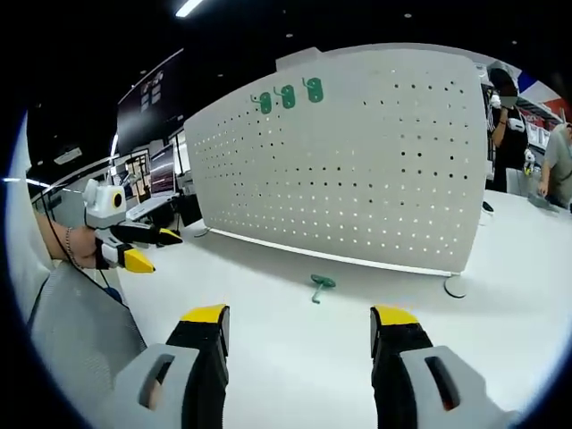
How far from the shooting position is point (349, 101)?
238mm

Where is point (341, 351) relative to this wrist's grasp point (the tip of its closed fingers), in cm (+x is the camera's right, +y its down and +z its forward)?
(4.3, 10.5, 5.7)

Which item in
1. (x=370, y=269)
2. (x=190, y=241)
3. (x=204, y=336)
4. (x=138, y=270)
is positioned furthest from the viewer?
(x=190, y=241)

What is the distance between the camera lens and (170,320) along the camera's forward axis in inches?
9.38

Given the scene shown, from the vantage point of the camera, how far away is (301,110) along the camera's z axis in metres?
0.282

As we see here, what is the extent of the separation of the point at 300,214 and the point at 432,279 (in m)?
0.281

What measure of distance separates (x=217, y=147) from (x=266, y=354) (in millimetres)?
448

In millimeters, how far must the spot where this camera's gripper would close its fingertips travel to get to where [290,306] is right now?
164

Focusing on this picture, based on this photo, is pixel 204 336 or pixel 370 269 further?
pixel 370 269

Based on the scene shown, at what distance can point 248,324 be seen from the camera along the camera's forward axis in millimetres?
240

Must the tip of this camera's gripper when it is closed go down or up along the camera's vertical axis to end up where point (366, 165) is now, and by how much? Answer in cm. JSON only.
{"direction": "up", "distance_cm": 13.9}

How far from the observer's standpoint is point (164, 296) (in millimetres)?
296

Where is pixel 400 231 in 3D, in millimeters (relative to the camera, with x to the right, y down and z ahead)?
(171, 20, 279)

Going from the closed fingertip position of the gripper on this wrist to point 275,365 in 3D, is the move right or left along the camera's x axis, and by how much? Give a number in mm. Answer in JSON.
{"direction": "left", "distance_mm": 37}

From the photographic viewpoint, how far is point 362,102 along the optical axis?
0.230 m

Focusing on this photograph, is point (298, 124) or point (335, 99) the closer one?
point (335, 99)

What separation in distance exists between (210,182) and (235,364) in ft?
1.489

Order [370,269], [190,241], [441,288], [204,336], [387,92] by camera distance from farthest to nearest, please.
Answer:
[190,241]
[370,269]
[441,288]
[387,92]
[204,336]

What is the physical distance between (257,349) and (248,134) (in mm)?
383

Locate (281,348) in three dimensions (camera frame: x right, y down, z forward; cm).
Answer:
(-2.1, 16.3, 20.0)

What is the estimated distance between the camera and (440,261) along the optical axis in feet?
0.838

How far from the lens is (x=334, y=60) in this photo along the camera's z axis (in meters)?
0.215

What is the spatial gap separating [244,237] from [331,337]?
374 mm

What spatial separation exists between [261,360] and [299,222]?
0.263 m

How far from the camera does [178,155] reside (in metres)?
4.860

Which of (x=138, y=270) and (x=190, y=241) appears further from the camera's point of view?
(x=190, y=241)

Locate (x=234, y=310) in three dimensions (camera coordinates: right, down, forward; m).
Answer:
(-0.101, 0.146, 0.269)
